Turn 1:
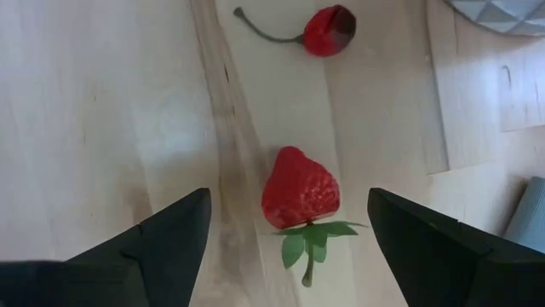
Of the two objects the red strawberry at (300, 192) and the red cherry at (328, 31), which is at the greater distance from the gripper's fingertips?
the red cherry

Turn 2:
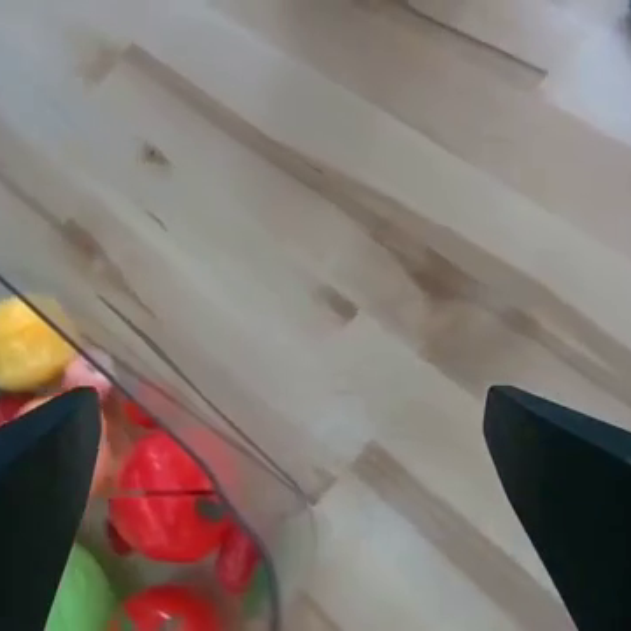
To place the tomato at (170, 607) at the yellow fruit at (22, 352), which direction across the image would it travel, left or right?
left

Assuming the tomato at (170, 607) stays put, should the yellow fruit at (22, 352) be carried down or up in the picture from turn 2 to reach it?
down

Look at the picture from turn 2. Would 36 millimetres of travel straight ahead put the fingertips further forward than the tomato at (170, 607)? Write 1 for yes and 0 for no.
0

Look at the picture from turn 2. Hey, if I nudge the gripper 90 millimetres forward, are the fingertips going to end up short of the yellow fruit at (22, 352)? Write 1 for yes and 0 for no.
1

